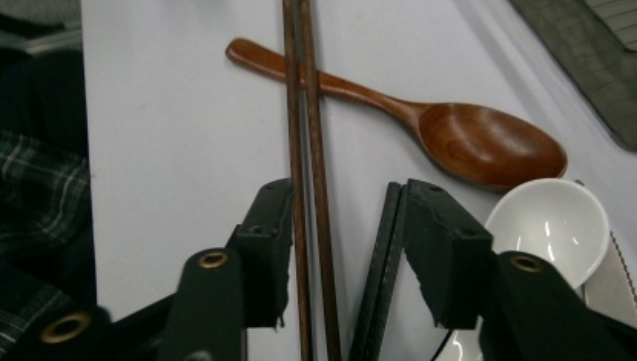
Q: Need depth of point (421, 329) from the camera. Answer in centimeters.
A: Looks like 13.6 cm.
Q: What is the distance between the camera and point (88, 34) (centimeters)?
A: The depth is 21.1 cm.
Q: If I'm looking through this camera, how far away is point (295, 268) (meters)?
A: Looks like 0.148 m.
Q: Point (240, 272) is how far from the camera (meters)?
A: It's roughly 0.063 m from the lens.
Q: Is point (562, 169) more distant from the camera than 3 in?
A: yes
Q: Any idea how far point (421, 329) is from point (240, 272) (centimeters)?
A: 10.1 cm
